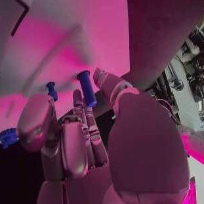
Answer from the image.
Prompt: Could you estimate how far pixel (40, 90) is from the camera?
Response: 11.1 cm from the camera.

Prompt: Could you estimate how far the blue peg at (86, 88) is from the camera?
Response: 12.5 cm from the camera.

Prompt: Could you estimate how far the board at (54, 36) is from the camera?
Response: 7.0 cm from the camera.

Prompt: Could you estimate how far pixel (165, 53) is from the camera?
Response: 20.2 cm from the camera.

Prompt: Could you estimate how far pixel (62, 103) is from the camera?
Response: 18.7 cm from the camera.

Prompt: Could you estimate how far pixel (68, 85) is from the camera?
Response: 14.3 cm from the camera.

